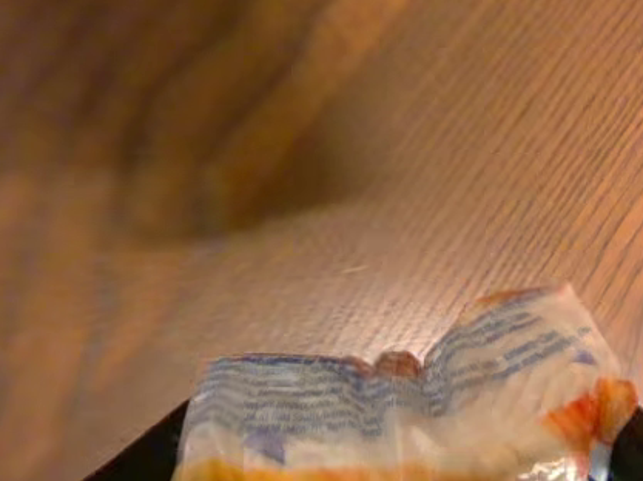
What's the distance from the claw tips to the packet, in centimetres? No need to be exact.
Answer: ~4 cm
